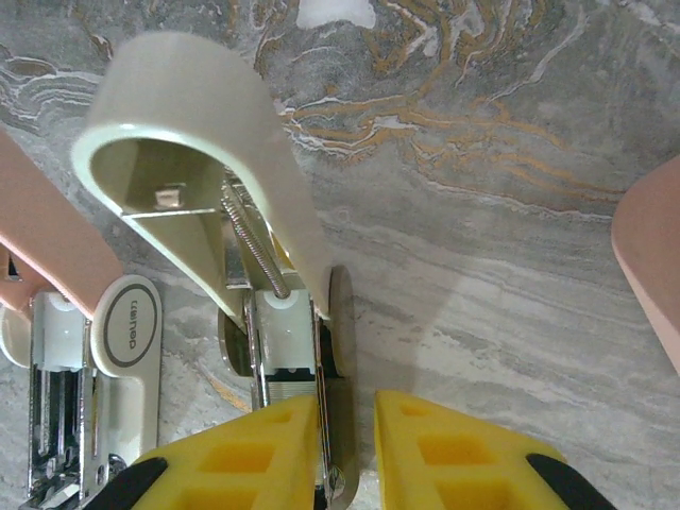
Could you estimate how far pixel column 182, row 273 is from the camera (inches)? Tell me briefly.
=> Maybe 4.6 inches.
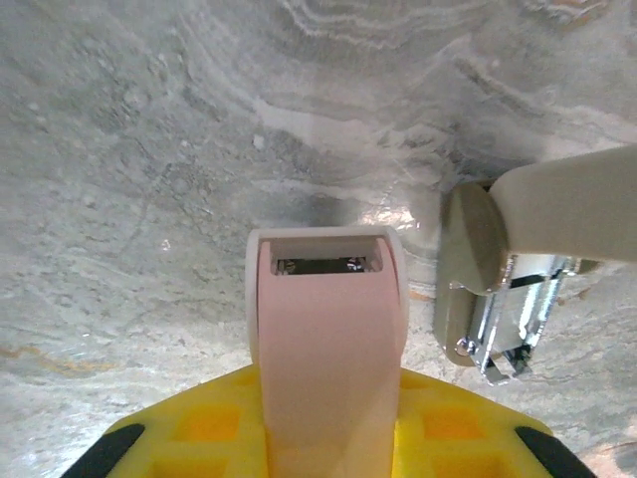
Could you estimate how far pixel column 513, row 198 is from the camera (inches)? Tell me briefly.
=> Maybe 2.9 inches.
